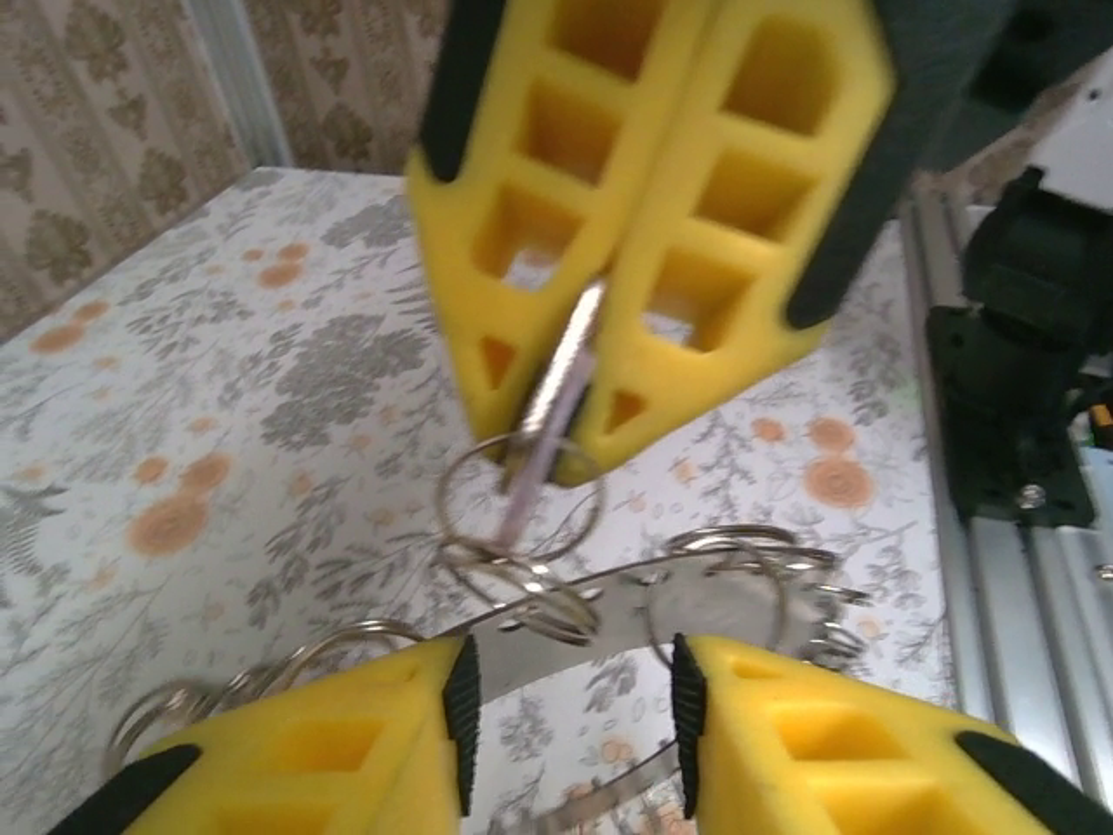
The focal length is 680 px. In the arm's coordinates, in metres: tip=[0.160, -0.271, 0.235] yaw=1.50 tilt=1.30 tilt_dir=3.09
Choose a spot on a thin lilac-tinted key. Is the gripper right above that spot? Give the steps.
Thin lilac-tinted key: pixel (560, 373)
Spot straight below the gripper: below the picture
Offset right in the picture ≈ 0.001 m
Offset up in the picture ≈ 0.013 m
Picture right, in the arm's axes = (cos(yaw), sin(yaw)) = (cos(1.50), sin(1.50)) = (0.071, 0.997)
Picture up, in the arm's axes = (-sin(yaw), cos(yaw)) = (-0.997, 0.071)
Move = offset right · picture right + offset up · picture up = 0.001 · (0.071, 0.997) + 0.013 · (-0.997, 0.071) = (-0.013, 0.002) m
New position = tip + move = (0.160, -0.271) + (-0.013, 0.002) = (0.147, -0.269) m
Distance to move = √((-0.013)² + 0.002²) = 0.013 m
Lined up (within 0.02 m)? 0.013 < 0.02, so yes
